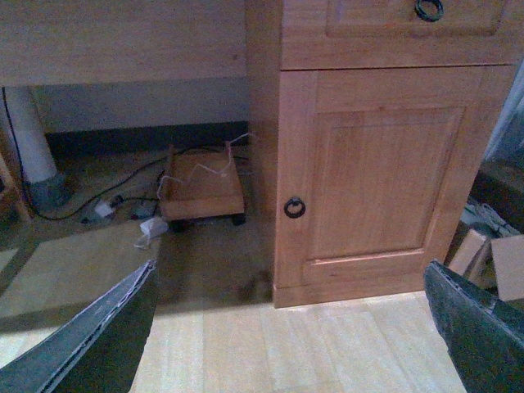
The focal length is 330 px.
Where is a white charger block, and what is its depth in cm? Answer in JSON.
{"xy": [155, 225], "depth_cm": 108.4}
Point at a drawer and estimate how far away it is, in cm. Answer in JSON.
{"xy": [328, 34], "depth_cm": 46.1}
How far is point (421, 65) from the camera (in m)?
0.504
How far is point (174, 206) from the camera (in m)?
1.036
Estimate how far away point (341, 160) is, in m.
0.579
